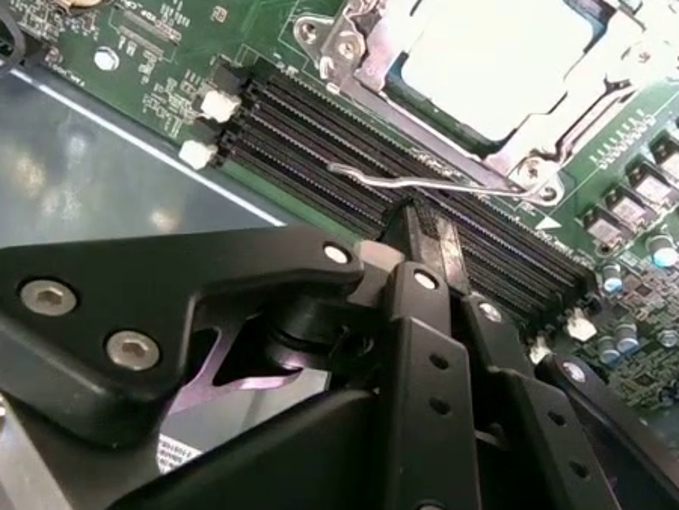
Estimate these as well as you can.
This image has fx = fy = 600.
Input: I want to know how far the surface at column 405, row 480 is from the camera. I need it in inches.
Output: It's about 2.7 inches away.
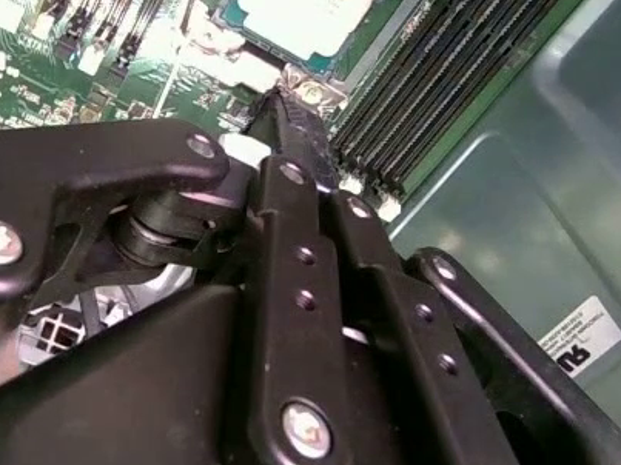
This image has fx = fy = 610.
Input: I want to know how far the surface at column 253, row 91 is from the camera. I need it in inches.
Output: It's about 9.6 inches away.
